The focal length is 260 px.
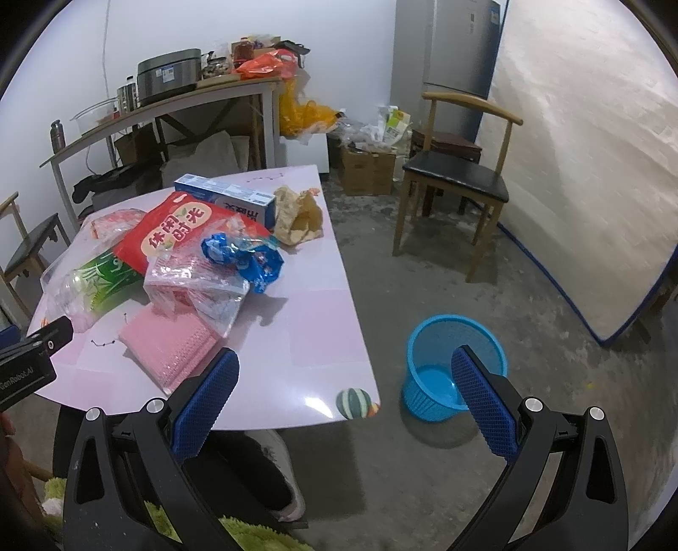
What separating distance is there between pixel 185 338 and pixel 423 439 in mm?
633

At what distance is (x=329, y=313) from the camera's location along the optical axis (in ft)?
0.92

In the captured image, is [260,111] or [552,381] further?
[260,111]

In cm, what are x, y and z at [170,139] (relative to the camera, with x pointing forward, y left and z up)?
(149.2, 137.0, 110.5)

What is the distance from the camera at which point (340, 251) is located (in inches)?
44.09

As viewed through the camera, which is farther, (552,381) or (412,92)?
(412,92)

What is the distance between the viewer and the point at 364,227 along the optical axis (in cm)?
127.3

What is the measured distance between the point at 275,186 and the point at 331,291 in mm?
309

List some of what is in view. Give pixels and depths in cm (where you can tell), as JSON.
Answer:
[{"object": "green wrapper", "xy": [101, 279]}, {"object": "blue basket", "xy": [432, 381], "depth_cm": 69.5}, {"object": "blue wrapper", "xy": [245, 254], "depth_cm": 24.0}, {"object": "blue-white box", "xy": [229, 196], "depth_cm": 35.2}, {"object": "pink foam net", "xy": [169, 347]}, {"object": "fridge", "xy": [458, 46]}]

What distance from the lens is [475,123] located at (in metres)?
1.44

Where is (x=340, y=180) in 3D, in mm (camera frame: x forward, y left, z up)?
(1665, 33, 663)

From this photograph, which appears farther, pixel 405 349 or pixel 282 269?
pixel 405 349

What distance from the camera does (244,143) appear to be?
50.42 inches

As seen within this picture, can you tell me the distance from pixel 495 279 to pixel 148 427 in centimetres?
122.7

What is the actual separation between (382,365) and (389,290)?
0.32 m

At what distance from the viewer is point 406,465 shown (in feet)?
1.74

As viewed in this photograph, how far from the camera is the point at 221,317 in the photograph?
0.732 ft

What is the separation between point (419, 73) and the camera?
1313 mm
